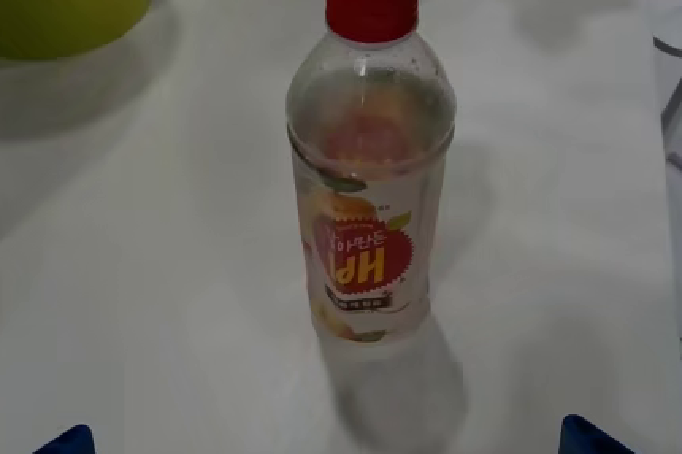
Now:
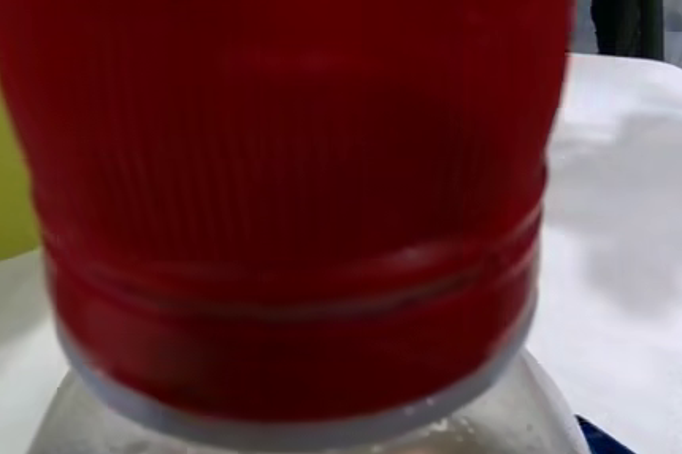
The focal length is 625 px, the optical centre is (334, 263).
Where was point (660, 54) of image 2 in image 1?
out of view
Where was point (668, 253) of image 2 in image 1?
[576, 5]
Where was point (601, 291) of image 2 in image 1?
[524, 35]
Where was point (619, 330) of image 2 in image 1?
[532, 61]
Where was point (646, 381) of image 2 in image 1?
[543, 91]
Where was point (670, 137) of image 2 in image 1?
out of view
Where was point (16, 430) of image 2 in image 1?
[166, 145]
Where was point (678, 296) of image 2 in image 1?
[575, 35]
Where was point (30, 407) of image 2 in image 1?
[169, 132]
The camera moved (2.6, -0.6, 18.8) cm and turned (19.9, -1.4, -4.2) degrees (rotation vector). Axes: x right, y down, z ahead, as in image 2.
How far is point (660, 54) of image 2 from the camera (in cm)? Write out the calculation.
Match in image 1: out of view, so can't triangulate
Depth by eye ≈ 116.5 cm
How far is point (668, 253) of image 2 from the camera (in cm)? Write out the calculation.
Match in image 1: (576, 5)
Lens distortion: small
Without the rotation = (576, 5) rotated by (-19.9, 1.4, 4.2) degrees = (585, 251)
Parallax in x = 585 − 668 = -83 px
Pixels from centre = 585 − 334 = 251 px
Depth = (focal length × move right − pixels from centre × move ahead) / parallax = (625 × 2.6 − 251 × 18.8) / (-83) = (1625 − 4718.8) / (-83) = -3093.8 / (-83) = 37.3 cm
